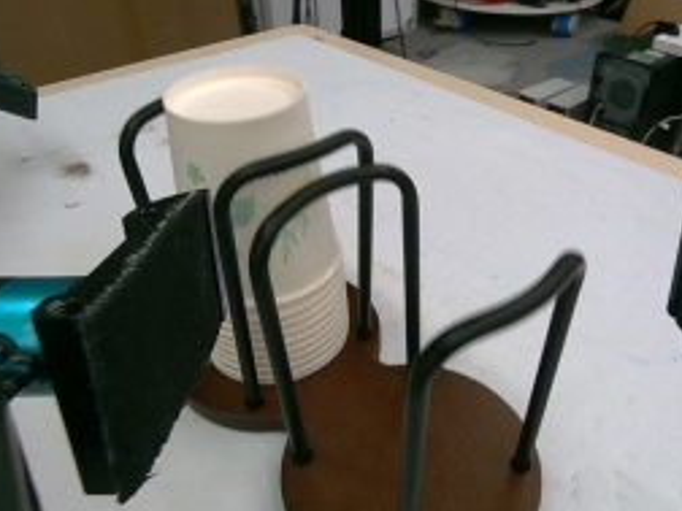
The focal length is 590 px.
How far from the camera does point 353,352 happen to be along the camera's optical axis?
11.58 inches

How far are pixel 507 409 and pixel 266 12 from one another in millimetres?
2095

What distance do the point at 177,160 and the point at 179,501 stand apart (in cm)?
13.9

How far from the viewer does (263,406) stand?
273 mm

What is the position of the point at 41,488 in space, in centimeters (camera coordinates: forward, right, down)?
(26.0, -12.5, 9.8)

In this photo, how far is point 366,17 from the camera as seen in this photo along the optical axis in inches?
61.73

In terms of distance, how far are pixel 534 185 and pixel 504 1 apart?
2.781 meters

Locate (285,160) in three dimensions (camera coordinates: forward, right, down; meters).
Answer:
(0.204, -0.018, -0.032)

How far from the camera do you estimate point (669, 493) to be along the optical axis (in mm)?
234

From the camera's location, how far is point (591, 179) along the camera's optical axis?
16.96 inches

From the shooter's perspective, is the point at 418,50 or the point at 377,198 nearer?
the point at 377,198

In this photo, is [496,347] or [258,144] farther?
[496,347]

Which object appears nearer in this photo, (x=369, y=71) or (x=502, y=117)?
(x=502, y=117)

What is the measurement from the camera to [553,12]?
264.4 cm

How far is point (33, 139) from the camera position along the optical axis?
0.532 meters

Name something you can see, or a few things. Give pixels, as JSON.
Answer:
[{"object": "cups", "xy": [261, 201]}, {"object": "empty ring", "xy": [396, 479]}]

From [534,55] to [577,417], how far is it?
2521 millimetres

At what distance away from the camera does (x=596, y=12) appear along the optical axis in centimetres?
290.0
